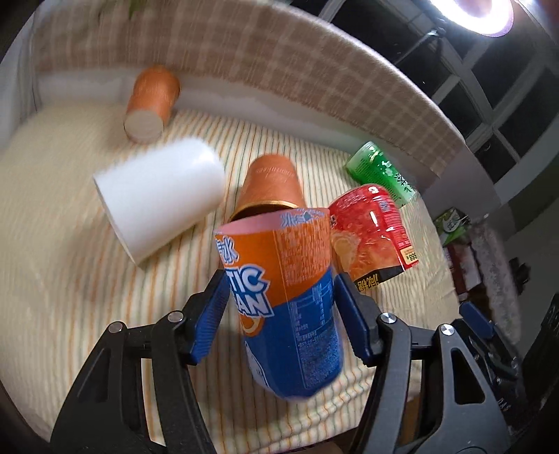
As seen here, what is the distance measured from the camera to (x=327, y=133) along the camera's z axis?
1.175 ft

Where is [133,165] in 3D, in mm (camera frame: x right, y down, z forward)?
(-100, -38, 119)

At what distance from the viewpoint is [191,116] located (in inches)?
10.70

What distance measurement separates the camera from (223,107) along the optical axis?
29.3cm

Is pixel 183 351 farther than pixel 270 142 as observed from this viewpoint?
No

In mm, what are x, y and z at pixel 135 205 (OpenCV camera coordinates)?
(-90, -10, 112)

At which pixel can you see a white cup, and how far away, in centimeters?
(161,195), 12.6 centimeters

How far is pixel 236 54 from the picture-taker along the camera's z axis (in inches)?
8.74

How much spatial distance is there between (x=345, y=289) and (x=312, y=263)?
0.082 feet

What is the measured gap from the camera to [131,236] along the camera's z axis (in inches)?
4.36

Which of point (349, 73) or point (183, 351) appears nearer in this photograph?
point (183, 351)

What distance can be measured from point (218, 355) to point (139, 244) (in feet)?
0.338

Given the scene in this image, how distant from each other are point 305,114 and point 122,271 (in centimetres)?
33.2

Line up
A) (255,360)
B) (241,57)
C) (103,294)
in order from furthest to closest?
(241,57) > (103,294) > (255,360)

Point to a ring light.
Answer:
(471, 13)

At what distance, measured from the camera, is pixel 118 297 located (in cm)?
12.9

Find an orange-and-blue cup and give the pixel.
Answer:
(283,300)

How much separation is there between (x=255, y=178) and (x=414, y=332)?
0.541ft

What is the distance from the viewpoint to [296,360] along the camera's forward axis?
0.295ft

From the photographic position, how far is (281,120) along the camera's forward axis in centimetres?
32.9
